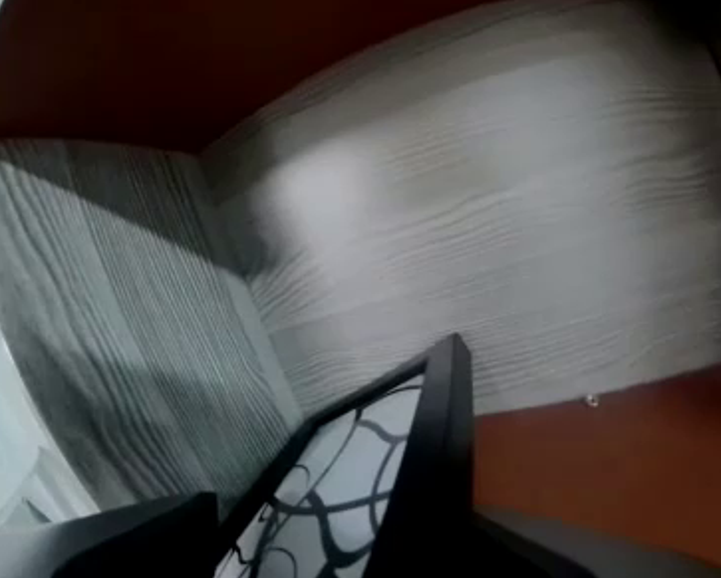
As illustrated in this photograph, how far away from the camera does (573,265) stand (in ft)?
0.415

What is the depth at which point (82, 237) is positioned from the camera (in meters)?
0.091

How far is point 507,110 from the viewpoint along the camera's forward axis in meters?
0.122

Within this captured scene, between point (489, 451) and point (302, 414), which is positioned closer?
point (489, 451)

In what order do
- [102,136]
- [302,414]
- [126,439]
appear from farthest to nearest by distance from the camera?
[302,414] → [102,136] → [126,439]

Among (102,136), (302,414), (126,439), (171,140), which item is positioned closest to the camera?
(126,439)

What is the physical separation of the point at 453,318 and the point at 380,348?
0.041m

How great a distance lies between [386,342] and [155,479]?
0.416 ft

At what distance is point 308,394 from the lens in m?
0.179

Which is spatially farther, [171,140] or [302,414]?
[302,414]

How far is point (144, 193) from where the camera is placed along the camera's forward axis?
0.127 m

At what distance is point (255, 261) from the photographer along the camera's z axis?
171mm

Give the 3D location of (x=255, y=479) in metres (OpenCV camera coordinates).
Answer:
(-0.054, 0.100, 0.130)

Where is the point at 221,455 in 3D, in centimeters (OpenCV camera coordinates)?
(-6.7, 8.0, 11.9)

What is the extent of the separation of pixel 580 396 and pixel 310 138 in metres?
0.189

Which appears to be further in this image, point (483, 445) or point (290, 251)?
point (290, 251)

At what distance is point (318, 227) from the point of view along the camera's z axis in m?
0.155

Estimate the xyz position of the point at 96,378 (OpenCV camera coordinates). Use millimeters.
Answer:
(-95, 28, 80)

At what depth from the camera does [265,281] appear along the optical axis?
0.172 meters

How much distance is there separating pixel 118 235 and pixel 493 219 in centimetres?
16.5

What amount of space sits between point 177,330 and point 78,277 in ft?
0.164

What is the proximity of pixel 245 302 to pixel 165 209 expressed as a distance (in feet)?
0.227

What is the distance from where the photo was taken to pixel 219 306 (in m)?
0.153
